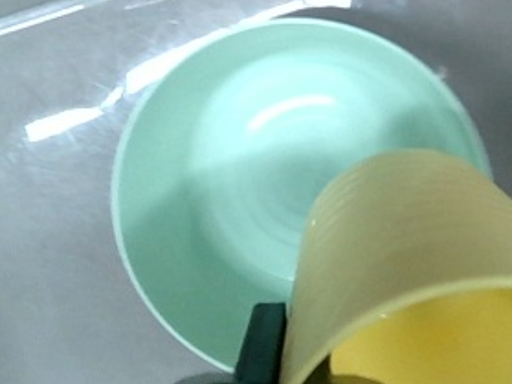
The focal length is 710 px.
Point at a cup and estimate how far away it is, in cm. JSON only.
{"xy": [432, 291], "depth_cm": 11.2}
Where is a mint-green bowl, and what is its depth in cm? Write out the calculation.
Location: (228, 153)
Edge pixels: (129, 271), (411, 57)
Size in pixels = sqrt((411 - 129)^2 + (271 - 57)^2) = 354 px
Actual size ≈ 12.0 cm
Distance from the camera = focal length * actual size / size in pixels = 710 * 12.0 / 354 = 24.1 cm
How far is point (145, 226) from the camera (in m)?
0.25
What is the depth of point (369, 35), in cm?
23.4
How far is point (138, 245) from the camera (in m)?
0.25
